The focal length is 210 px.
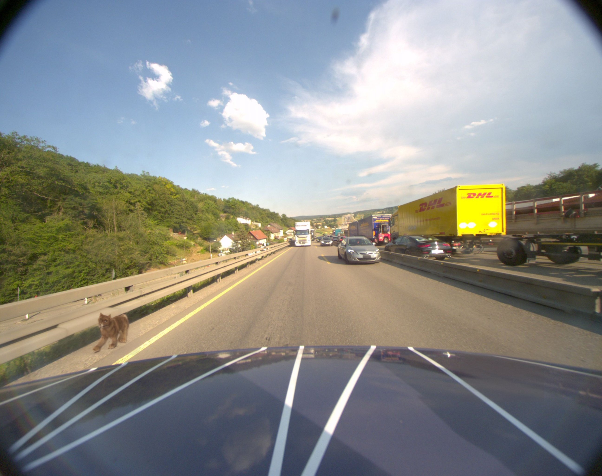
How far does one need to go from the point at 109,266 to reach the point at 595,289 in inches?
1993

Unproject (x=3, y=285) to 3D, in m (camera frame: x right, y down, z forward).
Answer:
(-38.02, 5.81, 26.92)

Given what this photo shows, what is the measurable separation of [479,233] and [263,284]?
1180 cm

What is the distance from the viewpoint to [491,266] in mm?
9427

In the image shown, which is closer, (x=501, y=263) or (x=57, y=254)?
(x=501, y=263)

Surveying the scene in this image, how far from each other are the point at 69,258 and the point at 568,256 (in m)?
50.4

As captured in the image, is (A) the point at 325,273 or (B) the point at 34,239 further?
(B) the point at 34,239

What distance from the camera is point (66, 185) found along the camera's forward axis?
4590cm

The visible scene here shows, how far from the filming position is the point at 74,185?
42303mm

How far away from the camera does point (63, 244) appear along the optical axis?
30.7 meters

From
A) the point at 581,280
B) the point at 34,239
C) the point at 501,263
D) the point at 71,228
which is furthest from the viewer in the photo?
the point at 71,228

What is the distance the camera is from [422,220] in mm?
15028

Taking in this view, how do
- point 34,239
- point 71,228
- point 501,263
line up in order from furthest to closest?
point 71,228 > point 34,239 > point 501,263

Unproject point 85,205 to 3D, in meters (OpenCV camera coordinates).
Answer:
(-43.58, -6.99, 42.58)

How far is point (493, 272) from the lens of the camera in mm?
8212

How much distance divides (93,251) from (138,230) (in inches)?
580

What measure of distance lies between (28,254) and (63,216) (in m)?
14.6

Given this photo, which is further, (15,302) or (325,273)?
(15,302)

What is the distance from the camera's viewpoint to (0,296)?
1037 inches

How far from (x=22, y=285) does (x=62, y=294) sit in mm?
4167

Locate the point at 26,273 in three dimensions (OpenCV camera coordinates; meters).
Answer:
(-40.23, 4.85, 30.82)

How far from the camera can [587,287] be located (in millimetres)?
5621

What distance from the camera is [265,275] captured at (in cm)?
961
